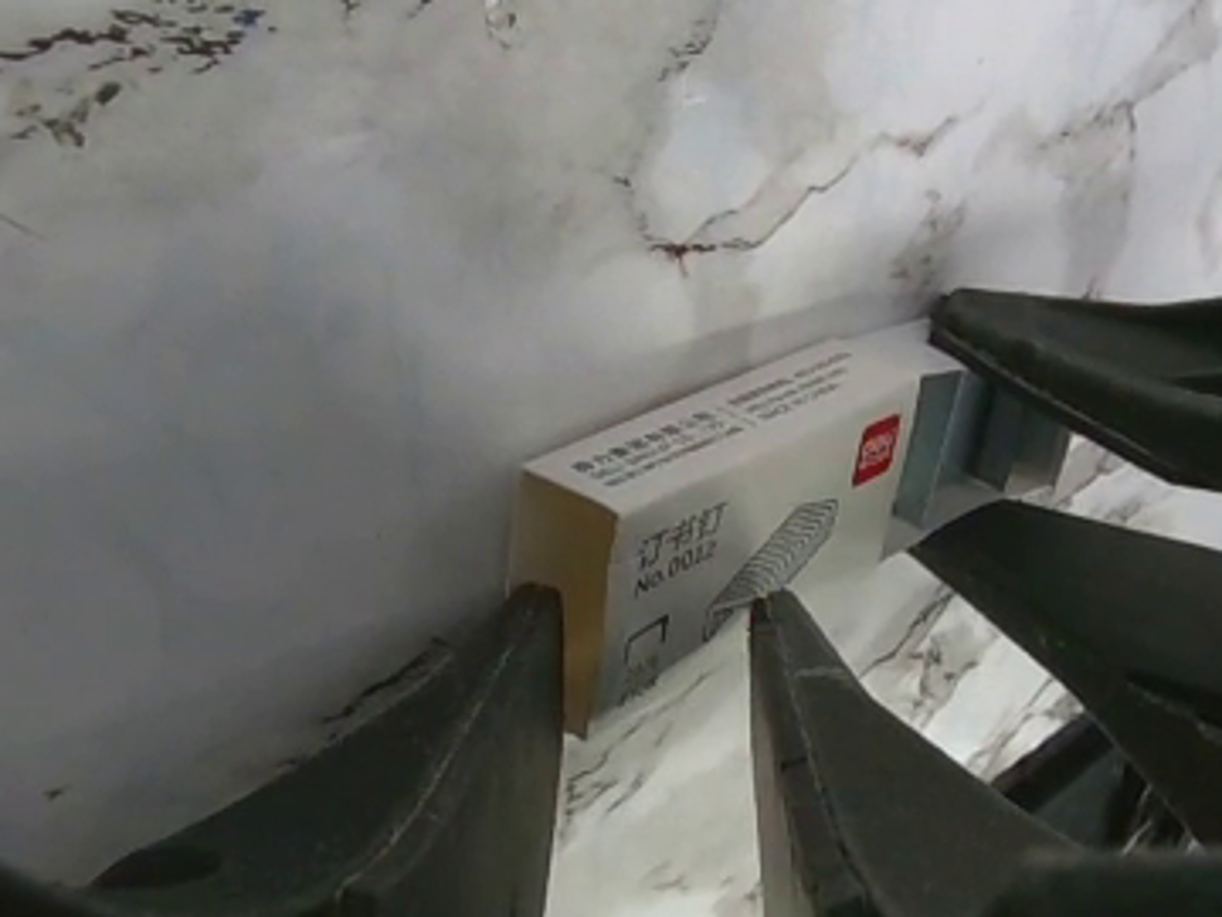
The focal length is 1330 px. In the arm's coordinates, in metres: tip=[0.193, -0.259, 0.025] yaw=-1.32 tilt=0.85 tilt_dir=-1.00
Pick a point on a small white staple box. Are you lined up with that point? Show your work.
Small white staple box: at (721, 497)
Spot straight below the gripper: (655, 618)
Gap right in the image: about 0.009 m
Gap up in the image: about 0.012 m
Image right, in the arm's axes = (cos(yaw), sin(yaw)) = (cos(-1.32), sin(-1.32)) = (0.248, -0.969)
Image up, in the arm's axes = (-sin(yaw), cos(yaw)) = (0.969, 0.248)
Move = gap right * image right + gap up * image up = 0.009 * (0.248, -0.969) + 0.012 * (0.969, 0.248) = (0.014, -0.006) m
New position = tip + move = (0.193, -0.259) + (0.014, -0.006) = (0.207, -0.265) m
Length of the move = sqrt(0.014^2 + (-0.006)^2) = 0.015 m
Lined up (within 0.02 m)? 0.015 < 0.02, so yes
